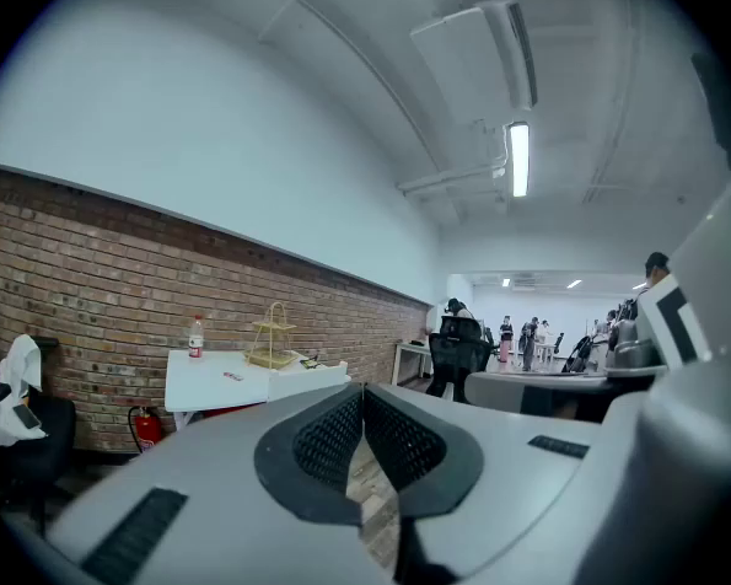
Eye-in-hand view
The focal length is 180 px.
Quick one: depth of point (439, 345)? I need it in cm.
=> The distance between the lens and point (439, 345) is 143.5 centimeters.
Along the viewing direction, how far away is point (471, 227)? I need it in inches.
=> Point (471, 227) has a depth from the camera of 124.2 inches.
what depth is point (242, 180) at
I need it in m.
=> Along the camera's viewing axis, point (242, 180) is 0.848 meters out.
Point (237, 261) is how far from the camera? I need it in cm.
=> Looking through the camera, point (237, 261) is about 98.7 centimeters away.
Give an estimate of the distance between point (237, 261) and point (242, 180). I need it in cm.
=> The direct distance between point (237, 261) and point (242, 180) works out to 48.2 centimeters.
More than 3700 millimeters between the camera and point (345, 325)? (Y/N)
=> N
